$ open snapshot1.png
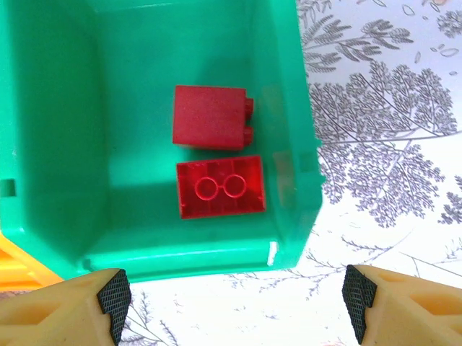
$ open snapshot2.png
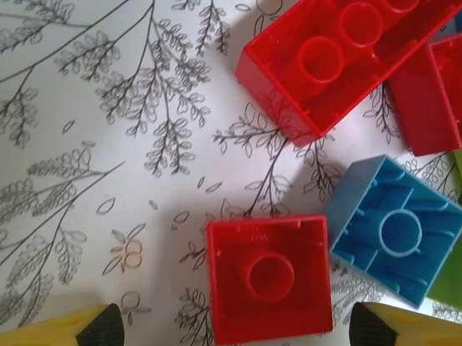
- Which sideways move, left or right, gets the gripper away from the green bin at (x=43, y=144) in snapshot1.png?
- Right.
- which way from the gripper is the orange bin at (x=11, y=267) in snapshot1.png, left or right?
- Left.
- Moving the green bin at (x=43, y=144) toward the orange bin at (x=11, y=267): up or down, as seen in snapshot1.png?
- Down.
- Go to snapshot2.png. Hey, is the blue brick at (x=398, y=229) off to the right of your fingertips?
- Yes.
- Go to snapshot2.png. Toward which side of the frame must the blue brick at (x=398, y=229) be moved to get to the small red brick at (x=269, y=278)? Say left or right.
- Left.
